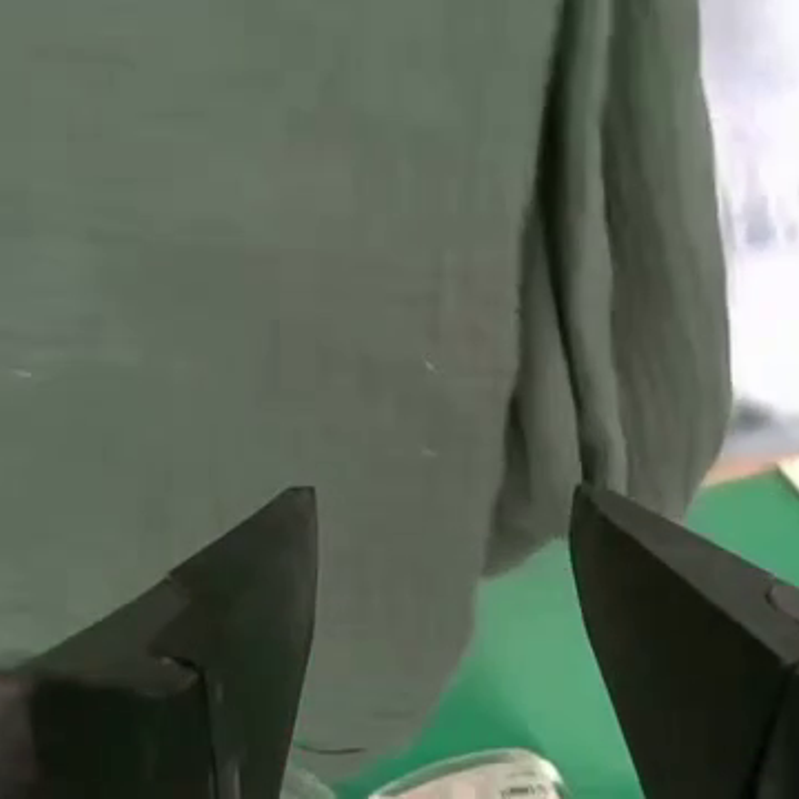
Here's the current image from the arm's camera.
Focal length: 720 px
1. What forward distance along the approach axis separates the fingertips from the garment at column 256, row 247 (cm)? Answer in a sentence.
To be level with the garment at column 256, row 247, the gripper must still advance 9.3 cm.
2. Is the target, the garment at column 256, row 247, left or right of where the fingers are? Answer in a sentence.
To reach the garment at column 256, row 247, the hand has to go left.
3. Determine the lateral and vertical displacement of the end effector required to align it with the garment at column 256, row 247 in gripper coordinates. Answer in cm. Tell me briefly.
Move 4.4 cm left and 2.8 cm up.
